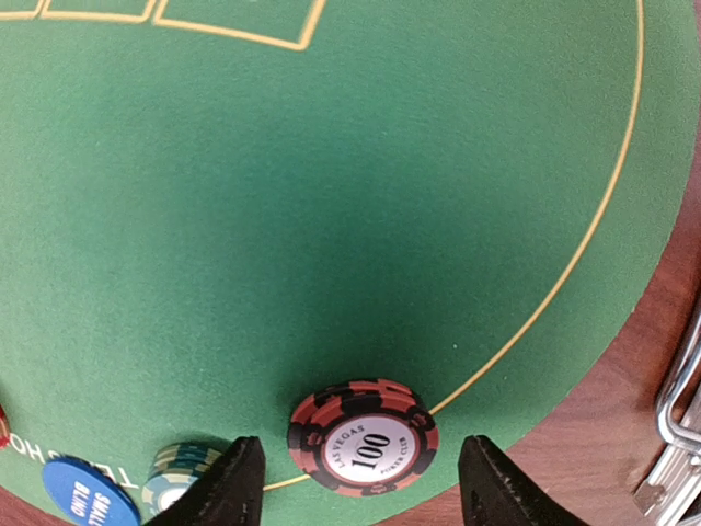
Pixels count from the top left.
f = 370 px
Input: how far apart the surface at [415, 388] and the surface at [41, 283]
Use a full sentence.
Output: From the surface at [415, 388] to the surface at [41, 283] it is 12.1 cm.
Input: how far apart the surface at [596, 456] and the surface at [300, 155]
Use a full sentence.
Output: From the surface at [596, 456] to the surface at [300, 155] it is 16.7 cm.
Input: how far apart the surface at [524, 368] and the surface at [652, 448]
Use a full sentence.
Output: From the surface at [524, 368] to the surface at [652, 448] it is 11.8 cm.
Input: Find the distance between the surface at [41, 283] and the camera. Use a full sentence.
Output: The camera sees the surface at [41, 283] at a depth of 8.7 cm.
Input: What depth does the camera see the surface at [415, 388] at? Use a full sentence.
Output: Measured from the camera, the surface at [415, 388] is 10.4 cm away.
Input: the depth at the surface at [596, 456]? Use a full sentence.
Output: Seen from the camera, the surface at [596, 456] lies at a depth of 12.4 cm.
